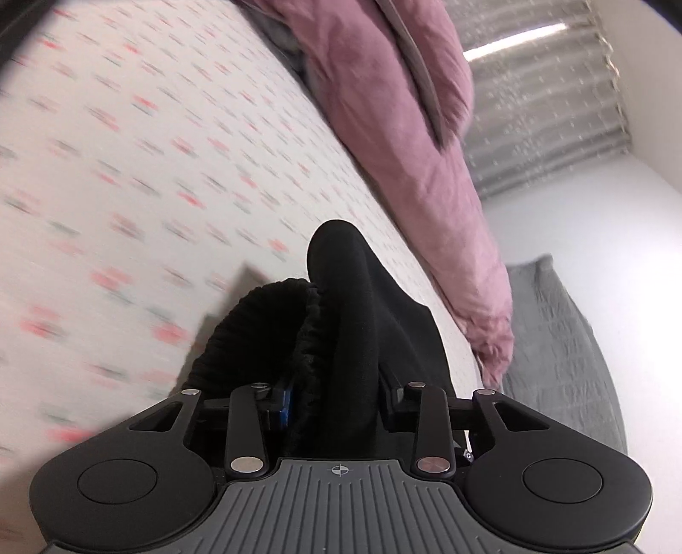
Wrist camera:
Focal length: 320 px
Distance of the pink duvet at (383,106) relative to the spot at (562,341)? No need to be exact. ~1562 mm
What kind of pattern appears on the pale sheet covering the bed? Small scattered red and green motifs
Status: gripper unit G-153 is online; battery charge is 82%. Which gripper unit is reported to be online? The gripper unit reported to be online is G-153.
How far back from the lens is the white flowered bed sheet at (127,149)? No need to be exact. ~133 mm
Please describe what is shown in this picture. A black gripper is positioned at a black cloth item on a bed with a patterned pale sheet, with pink bedding, a grey curtain and a white wall behind it.
Are the camera and the grey curtain at (545,106) separated by more than 4000 mm? Answer yes or no. no
What is the direct line distance between the grey curtain at (545,106) and the surface at (495,343)? No need to be exact. ~2058 mm
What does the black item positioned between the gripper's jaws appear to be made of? Soft fabric
